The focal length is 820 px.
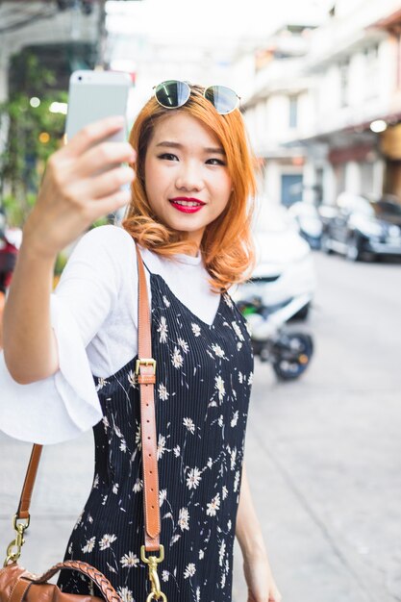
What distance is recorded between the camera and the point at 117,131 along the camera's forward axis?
967 millimetres

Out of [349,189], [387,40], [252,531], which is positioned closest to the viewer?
[252,531]

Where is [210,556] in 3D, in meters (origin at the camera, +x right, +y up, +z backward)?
(0.02, -0.50, -1.59)

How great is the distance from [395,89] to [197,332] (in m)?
27.9

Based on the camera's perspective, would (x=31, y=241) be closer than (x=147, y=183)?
Yes

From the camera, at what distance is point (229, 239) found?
1827 mm

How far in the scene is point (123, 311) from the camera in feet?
4.68

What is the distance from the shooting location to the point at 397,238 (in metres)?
18.4

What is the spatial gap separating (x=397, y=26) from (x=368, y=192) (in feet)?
21.1

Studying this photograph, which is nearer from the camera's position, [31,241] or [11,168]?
[31,241]

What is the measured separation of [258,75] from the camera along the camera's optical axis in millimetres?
50906

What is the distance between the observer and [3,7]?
1245 cm

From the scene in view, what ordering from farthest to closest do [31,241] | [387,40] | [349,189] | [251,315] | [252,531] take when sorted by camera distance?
[349,189] > [387,40] > [251,315] > [252,531] > [31,241]

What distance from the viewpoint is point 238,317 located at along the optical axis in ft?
5.83

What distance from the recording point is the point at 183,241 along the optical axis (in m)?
1.63

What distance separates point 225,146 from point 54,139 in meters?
10.2

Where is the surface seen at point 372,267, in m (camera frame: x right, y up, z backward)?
(3.83, 0.74, -18.14)

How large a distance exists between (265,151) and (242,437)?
160ft

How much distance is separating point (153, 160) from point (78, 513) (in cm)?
277

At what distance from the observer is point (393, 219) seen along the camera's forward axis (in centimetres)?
1877

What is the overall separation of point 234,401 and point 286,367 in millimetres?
5466

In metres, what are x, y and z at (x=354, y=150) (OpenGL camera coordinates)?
(6.09, 5.96, -32.31)

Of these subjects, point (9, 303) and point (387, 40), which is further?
point (387, 40)
